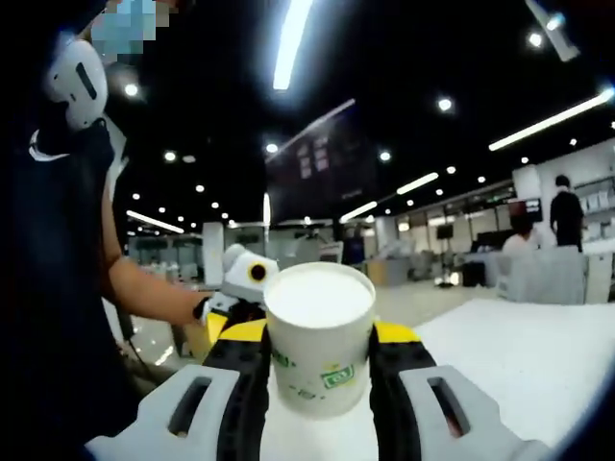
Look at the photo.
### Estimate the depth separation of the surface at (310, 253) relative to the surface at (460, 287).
2.6 m.

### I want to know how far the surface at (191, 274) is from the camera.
5.8 m.

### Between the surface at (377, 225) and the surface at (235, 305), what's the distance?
5.8 m.

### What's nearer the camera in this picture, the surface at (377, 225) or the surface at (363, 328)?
The surface at (363, 328).

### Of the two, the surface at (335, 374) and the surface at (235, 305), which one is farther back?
The surface at (235, 305).

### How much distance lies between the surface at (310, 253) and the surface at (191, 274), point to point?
4.1 m.

